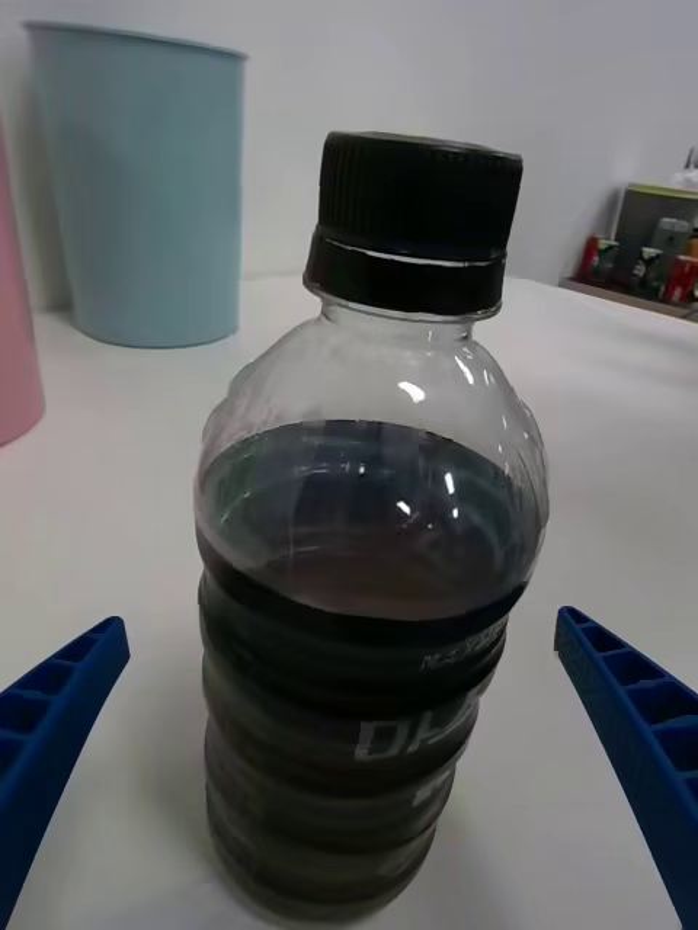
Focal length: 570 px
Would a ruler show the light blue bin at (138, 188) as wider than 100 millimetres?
yep
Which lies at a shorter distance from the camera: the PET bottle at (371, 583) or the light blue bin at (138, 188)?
the PET bottle
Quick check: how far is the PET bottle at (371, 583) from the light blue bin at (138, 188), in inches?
approx. 17.1 inches
